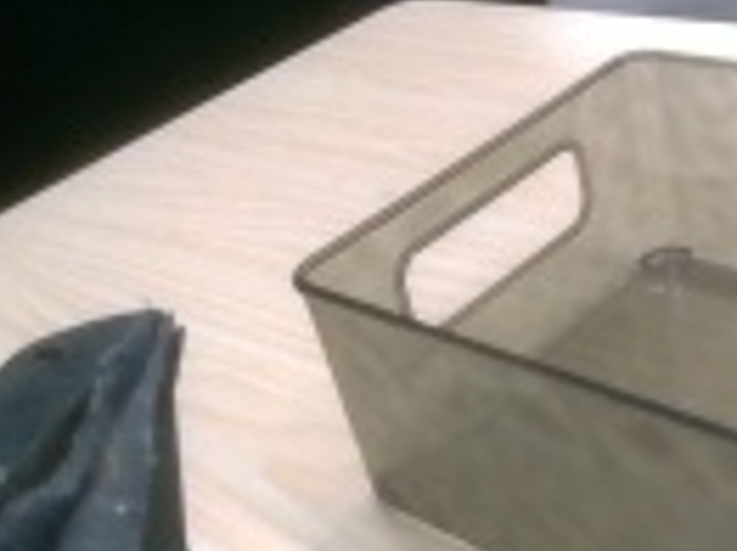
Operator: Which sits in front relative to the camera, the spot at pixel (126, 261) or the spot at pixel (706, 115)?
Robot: the spot at pixel (706, 115)
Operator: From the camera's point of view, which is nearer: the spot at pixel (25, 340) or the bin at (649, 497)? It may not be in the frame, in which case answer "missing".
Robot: the bin at (649, 497)
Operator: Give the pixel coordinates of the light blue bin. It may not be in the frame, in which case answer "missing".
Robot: missing
